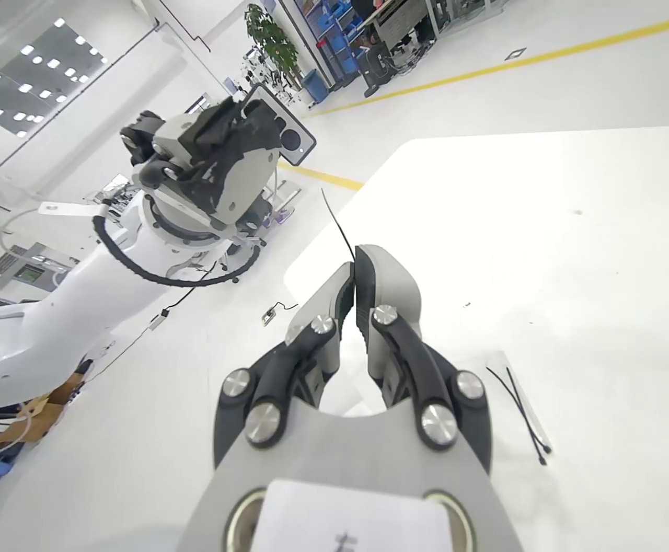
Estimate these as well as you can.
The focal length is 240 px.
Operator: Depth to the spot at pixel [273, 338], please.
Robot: I'd say 159.9 centimetres.
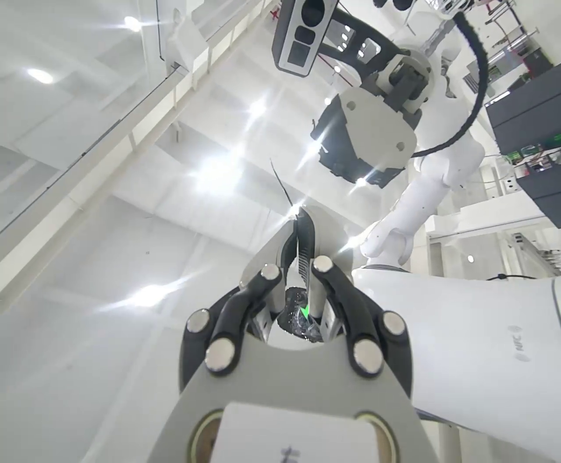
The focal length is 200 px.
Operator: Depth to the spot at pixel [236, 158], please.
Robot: I'd say 541.2 centimetres.
